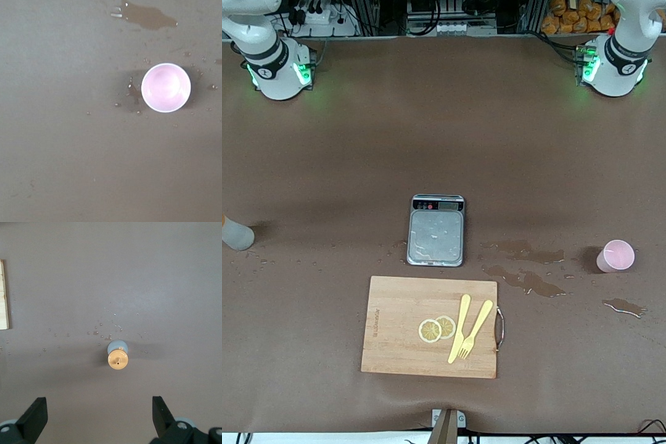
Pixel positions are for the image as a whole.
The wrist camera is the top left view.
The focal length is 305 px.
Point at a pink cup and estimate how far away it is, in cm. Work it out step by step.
Location: (165, 88)
Endpoints: (140, 87), (190, 87)
Apparent span = 190 - 140 = 50 px
Real span: about 8.0 cm
Depth = focal length * real span / apparent span = 305 * 8.0 / 50 = 48.8 cm
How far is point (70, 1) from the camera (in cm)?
52.6
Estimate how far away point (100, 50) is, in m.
0.546
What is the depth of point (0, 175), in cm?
60.9
